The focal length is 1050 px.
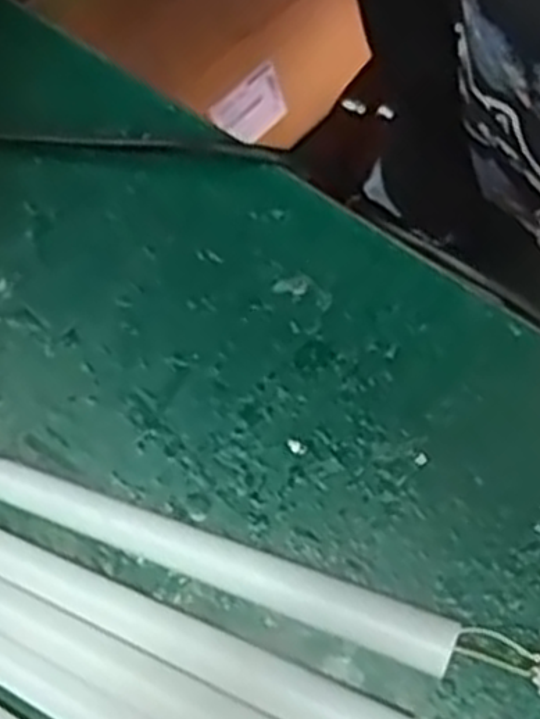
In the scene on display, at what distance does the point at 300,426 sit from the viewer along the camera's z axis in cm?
32.6

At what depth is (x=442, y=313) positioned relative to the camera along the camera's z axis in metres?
0.330

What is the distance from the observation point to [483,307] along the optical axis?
0.329 m

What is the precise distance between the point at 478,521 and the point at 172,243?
13.1 centimetres

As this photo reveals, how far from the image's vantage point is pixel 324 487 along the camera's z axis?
12.59 inches

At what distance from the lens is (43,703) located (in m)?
0.309

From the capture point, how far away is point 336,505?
1.042 feet

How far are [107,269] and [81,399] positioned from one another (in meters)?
0.042

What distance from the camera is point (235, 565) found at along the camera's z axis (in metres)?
0.311

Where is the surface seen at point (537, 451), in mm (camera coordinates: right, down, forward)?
(82, 28, 315)

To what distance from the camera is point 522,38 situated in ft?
1.033

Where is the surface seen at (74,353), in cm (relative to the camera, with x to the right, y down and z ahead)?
(-6.1, -0.1, 34.2)

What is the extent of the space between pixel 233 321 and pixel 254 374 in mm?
18

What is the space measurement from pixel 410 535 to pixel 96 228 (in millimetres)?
140

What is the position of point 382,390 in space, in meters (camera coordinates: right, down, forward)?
(0.035, 0.010, 0.326)

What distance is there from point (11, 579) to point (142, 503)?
0.044 meters

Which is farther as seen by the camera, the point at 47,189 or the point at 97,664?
the point at 47,189

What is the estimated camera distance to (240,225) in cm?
34.5

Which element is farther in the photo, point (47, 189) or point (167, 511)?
point (47, 189)

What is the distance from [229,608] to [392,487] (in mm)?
61
